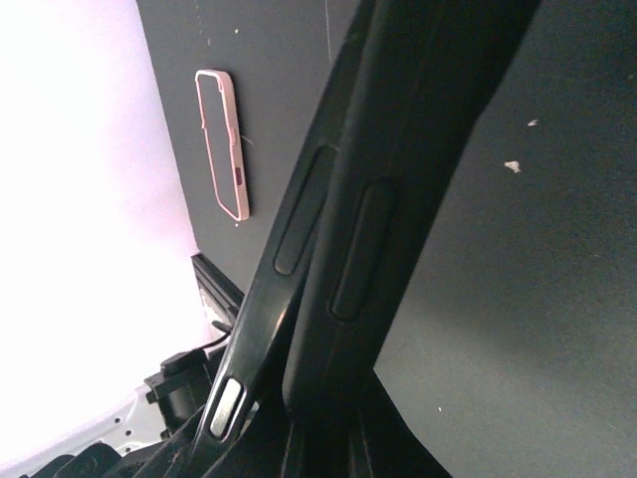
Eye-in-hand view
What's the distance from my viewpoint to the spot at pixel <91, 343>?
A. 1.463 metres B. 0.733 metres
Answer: B
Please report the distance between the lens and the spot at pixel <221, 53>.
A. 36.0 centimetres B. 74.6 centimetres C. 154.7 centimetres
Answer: A
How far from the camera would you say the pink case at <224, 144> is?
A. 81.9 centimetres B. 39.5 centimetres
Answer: B
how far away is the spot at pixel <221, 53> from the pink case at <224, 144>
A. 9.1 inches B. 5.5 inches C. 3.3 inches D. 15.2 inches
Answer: C
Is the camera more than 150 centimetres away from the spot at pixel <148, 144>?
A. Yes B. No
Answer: B
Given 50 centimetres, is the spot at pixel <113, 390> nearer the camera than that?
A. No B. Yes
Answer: A
